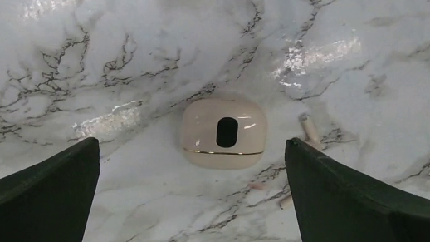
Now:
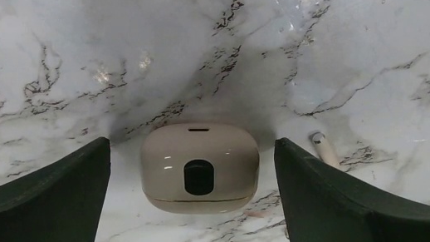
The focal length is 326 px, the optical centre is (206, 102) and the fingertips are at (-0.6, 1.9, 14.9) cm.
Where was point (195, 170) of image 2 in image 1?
[225, 125]
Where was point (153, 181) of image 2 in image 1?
[193, 136]
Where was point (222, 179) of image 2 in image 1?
[243, 135]
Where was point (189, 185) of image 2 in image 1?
[219, 137]
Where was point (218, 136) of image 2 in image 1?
[242, 104]
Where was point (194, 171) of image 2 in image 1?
[224, 126]
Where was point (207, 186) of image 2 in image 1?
[232, 140]
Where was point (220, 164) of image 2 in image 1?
[243, 122]
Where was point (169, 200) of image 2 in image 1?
[202, 152]
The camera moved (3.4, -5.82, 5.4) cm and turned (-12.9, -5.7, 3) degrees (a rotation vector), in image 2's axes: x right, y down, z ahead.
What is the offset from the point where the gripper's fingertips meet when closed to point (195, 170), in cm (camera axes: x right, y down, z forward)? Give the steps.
Match in image 1: (225, 125)
Lens distortion: small
With the camera's turn undone = (225, 125) rotated by (12.9, 5.7, -3) degrees = (258, 49)
Disparity in y = 49 − 170 = -121 px
Pixels from centre = 49 − 102 = -53 px
Depth = (focal length × move down − pixels from centre × move ahead) / disparity = (326 × (-5.82) − (-53) × 5.4) / (-121) = (-1897.32 − (-286.2)) / (-121) = -1611.12 / (-121) = 13.3 cm
Right of the camera = (x − centre x) × depth / focal length = (195 − 206) × 13.3 / 326 = -0.4 cm
Down from the camera = (y − centre y) × depth / focal length = (170 − 102) × 13.3 / 326 = 2.8 cm
Offset = (right, down, depth) − fingertips = (-0.4, 2.8, 13.3) − (-0.6, 1.9, 14.9) = (0.2, 0.9, -1.6) cm
Between the fingers? yes
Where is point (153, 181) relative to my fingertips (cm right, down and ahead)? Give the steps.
Match in image 1: (193, 136)
Lens distortion: small
With the camera's turn undone = (193, 136) rotated by (12.9, 5.7, -3) degrees = (225, 62)
Disparity in y = 62 − 181 = -119 px
Pixels from centre = 62 − 102 = -40 px
Depth = (focal length × move down − pixels from centre × move ahead) / disparity = (326 × (-5.82) − (-40) × 5.4) / (-119) = (-1897.32 − (-216)) / (-119) = -1681.32 / (-119) = 14.1 cm
Right of the camera = (x − centre x) × depth / focal length = (153 − 206) × 14.1 / 326 = -2.3 cm
Down from the camera = (y − centre y) × depth / focal length = (181 − 102) × 14.1 / 326 = 3.4 cm
Offset = (right, down, depth) − fingertips = (-2.3, 3.4, 14.1) − (-0.6, 1.9, 14.9) = (-1.7, 1.5, -0.8) cm
Between the fingers? yes
